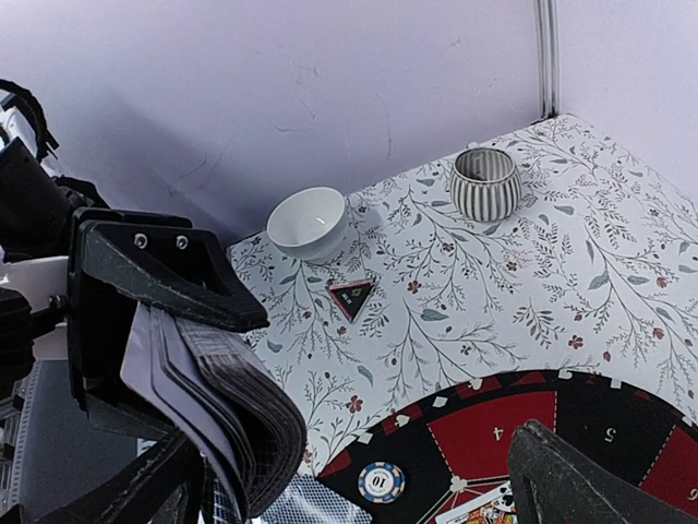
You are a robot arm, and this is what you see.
1. quick q: pixel 405,228 under 10 inches from the cam?
no
2. Estimate the camera's range to pixel 560,131. Reply in plain English.
About 22.8 inches.
3. At what distance from the camera does pixel 597,242 appear? Reply in plain English.
16.2 inches.
